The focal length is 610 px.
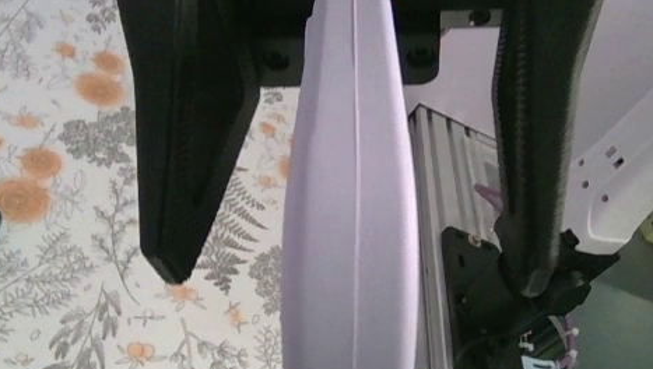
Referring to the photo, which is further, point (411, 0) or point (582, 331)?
point (582, 331)

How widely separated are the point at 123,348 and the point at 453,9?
329mm

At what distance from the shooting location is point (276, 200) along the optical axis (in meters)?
0.551

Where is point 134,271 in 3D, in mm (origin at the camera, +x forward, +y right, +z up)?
(435, -137, -63)

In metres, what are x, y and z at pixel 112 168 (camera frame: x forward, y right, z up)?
(0.487, -0.172, 0.013)

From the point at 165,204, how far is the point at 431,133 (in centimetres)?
67.1

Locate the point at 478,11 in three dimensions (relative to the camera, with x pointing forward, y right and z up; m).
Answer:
(0.153, 0.039, 0.044)

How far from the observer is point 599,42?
28.55 inches

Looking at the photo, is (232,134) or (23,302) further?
(23,302)

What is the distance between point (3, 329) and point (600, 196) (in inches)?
15.95

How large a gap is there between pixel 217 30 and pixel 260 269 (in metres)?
0.375

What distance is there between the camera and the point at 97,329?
15.49 inches

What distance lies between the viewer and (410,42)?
0.155m

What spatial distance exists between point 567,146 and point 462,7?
2.45 inches

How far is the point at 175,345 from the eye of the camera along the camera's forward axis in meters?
0.411

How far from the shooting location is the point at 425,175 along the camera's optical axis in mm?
687

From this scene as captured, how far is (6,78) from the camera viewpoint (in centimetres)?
49.6

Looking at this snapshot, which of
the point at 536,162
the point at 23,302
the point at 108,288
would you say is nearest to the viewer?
the point at 536,162

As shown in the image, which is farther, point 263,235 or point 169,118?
point 263,235

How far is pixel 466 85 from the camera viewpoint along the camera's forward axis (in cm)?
76.9

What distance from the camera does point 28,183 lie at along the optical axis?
17.38 inches

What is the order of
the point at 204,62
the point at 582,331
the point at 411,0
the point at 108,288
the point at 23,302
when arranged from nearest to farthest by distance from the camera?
the point at 204,62
the point at 411,0
the point at 23,302
the point at 108,288
the point at 582,331
